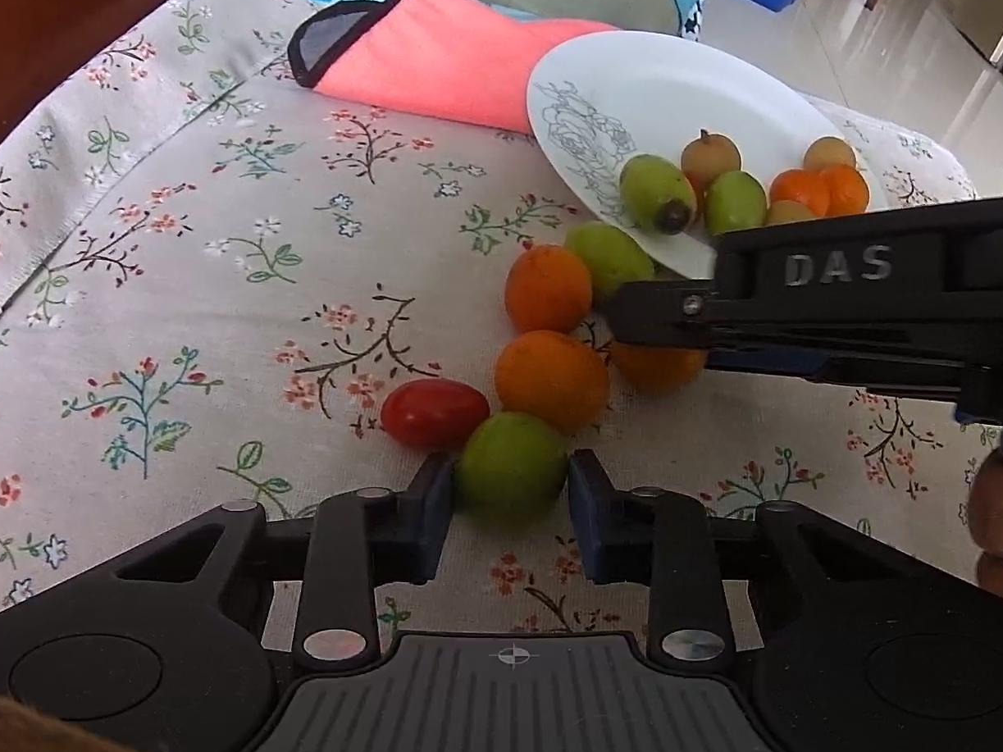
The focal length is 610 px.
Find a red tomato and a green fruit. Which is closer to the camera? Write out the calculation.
Red tomato: pixel (430, 412), depth ~ 17.0 cm
Green fruit: pixel (658, 194), depth ~ 21.9 cm
Compare the depths: 17.0 < 21.9
Answer: red tomato
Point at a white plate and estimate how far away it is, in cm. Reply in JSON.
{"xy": [608, 98], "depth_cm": 29.9}
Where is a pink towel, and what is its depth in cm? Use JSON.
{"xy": [426, 50], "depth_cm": 28.2}
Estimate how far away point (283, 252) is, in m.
0.215
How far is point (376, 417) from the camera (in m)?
0.183
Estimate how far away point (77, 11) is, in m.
0.214
